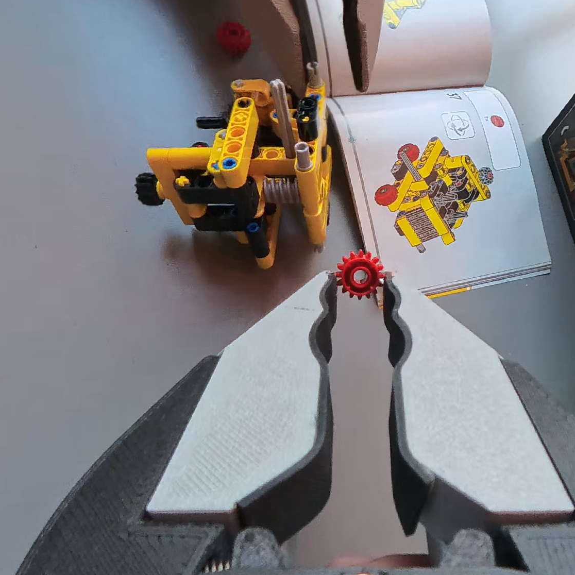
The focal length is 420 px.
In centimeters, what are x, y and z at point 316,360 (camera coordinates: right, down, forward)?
(0.7, 1.7, 9.5)

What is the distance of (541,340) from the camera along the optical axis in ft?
0.632

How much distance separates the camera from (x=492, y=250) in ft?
0.668

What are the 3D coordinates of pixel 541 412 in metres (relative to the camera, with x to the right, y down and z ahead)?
(0.050, 0.025, 0.072)

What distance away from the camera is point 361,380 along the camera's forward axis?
18.6 centimetres

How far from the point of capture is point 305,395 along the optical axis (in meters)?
0.084

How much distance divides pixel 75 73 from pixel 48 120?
1.12 inches

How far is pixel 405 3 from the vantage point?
23.1cm

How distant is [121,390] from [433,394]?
0.472ft

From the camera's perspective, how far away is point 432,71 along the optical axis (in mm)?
232

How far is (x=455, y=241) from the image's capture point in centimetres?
20.3

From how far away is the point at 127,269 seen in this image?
201 millimetres

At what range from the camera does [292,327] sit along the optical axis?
0.347 feet

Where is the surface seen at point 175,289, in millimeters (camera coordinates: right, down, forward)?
(-47, 3, 198)
